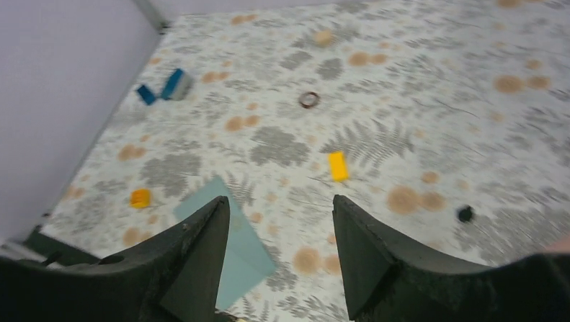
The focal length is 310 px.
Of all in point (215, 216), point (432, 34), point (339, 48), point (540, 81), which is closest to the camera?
point (215, 216)

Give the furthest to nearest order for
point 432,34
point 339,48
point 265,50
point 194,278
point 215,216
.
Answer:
point 265,50, point 339,48, point 432,34, point 215,216, point 194,278

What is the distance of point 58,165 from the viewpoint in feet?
2.601

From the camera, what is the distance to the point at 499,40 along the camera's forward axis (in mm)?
556

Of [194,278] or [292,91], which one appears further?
[292,91]

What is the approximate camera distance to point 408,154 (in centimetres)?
50.6

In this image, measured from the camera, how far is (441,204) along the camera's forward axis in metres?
0.452

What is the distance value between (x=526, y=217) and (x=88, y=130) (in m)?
0.983

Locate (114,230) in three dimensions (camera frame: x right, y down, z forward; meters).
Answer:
(-0.344, 0.141, 0.621)

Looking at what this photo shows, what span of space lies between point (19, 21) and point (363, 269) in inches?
35.83

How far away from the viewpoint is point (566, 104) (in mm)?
466

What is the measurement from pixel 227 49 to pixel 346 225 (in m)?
0.761

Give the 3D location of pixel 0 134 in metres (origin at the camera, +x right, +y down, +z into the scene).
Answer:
(-0.629, -0.059, 0.674)

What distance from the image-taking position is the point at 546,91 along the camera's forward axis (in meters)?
0.485

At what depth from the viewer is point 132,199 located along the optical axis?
0.616 meters

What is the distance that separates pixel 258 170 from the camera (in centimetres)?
58.3

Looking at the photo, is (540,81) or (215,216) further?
(540,81)

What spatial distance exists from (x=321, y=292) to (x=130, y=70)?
2.802ft

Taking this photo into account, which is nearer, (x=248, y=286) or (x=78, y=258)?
(x=248, y=286)

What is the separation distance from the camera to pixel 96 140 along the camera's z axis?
79.0cm

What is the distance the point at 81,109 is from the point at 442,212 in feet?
2.908

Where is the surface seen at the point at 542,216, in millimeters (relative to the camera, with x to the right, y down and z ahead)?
(337, 73, 406)

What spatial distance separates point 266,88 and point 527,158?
478mm
